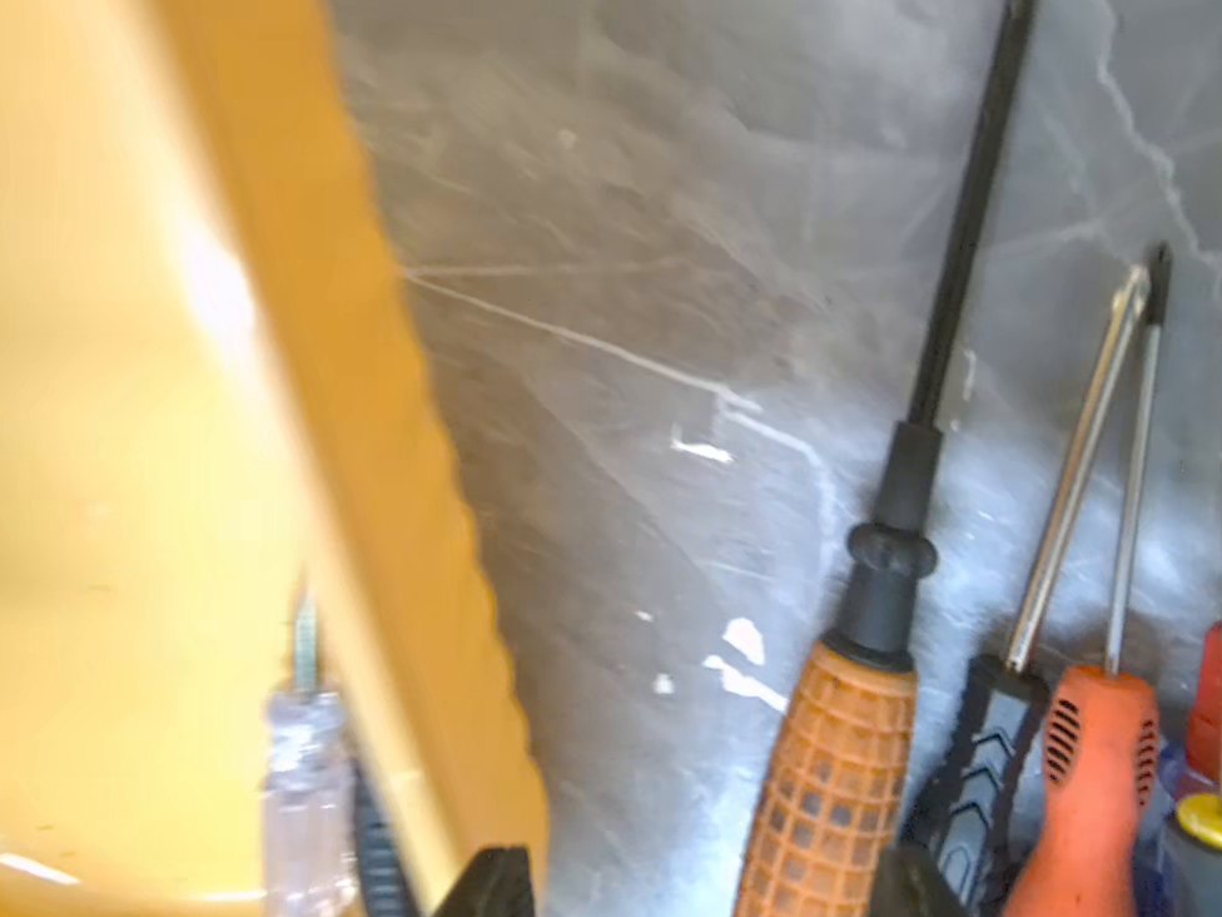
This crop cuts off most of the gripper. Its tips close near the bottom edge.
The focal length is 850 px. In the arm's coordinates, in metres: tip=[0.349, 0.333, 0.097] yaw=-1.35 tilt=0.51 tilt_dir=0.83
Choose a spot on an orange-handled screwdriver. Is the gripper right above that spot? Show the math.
Orange-handled screwdriver: at (821, 816)
Where the gripper would land: (794, 682)
Gap right in the picture: about 0.006 m
Gap up in the picture: about -0.020 m
Picture right, in the arm's axes = (cos(yaw), sin(yaw)) = (cos(-1.35), sin(-1.35)) = (0.219, -0.976)
Picture up, in the arm's axes = (-sin(yaw), cos(yaw)) = (0.976, 0.219)
Move = gap right * picture right + gap up * picture up = 0.006 * (0.219, -0.976) + (-0.020) * (0.976, 0.219) = (-0.018, -0.010) m
Target = tip + move = (0.349, 0.333) + (-0.018, -0.010) = (0.331, 0.323) m
Length of the move = sqrt((-0.018)^2 + (-0.010)^2) = 0.021 m
Lined up (within 0.02 m)? 0.021 >= 0.02, so no
